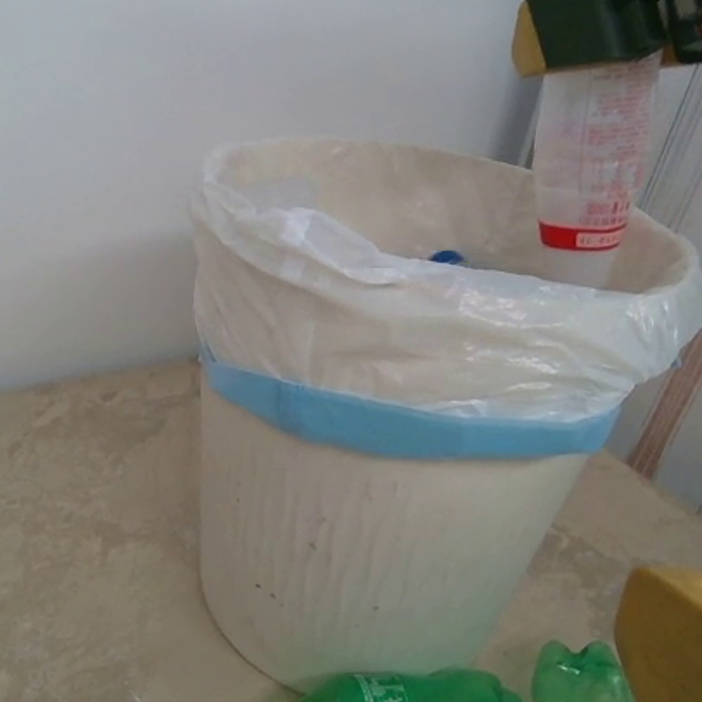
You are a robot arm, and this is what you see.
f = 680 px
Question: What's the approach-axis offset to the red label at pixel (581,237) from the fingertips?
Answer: 30.2 centimetres

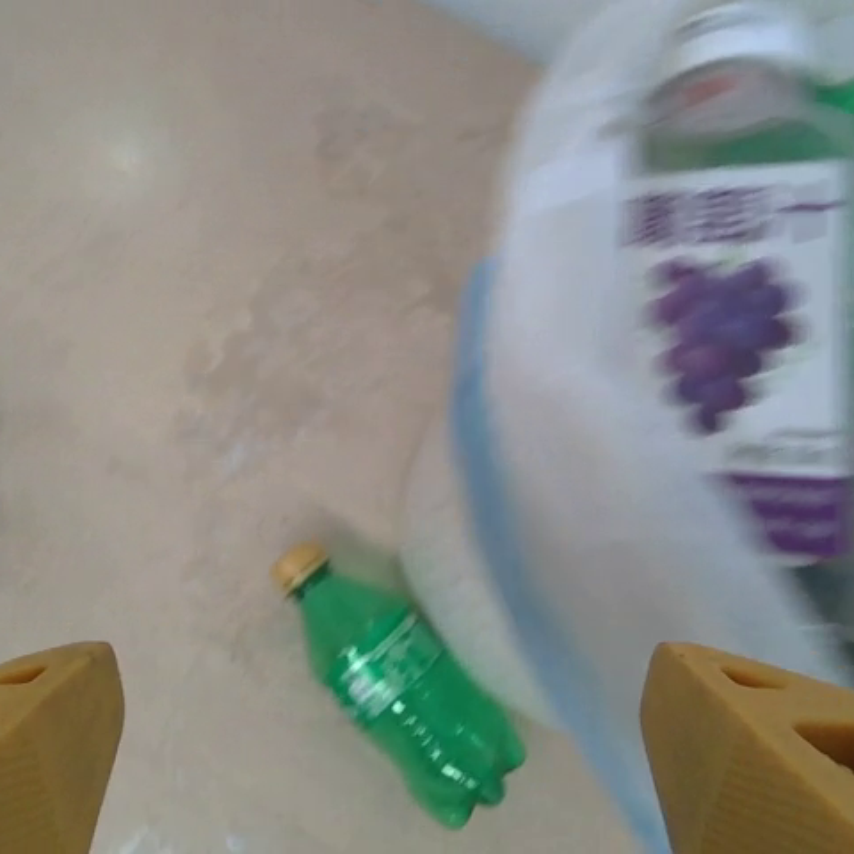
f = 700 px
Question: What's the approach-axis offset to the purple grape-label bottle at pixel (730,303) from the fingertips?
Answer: 9.6 centimetres

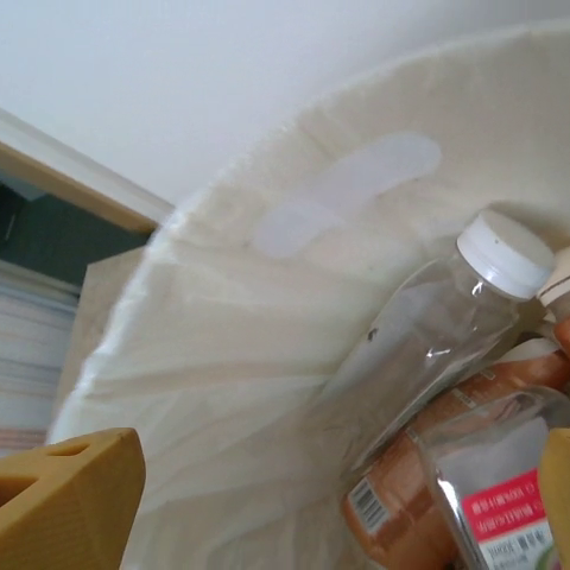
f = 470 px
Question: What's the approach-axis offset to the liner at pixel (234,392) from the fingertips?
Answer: 10.3 centimetres

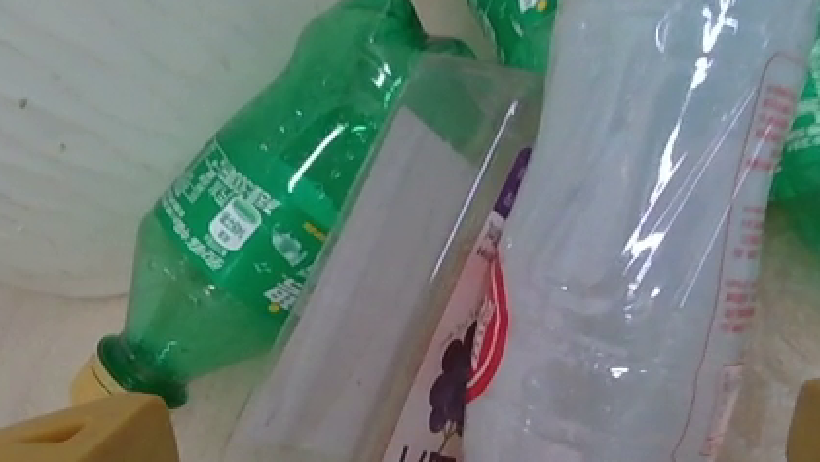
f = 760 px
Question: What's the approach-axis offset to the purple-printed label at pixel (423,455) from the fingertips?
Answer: 5.5 centimetres

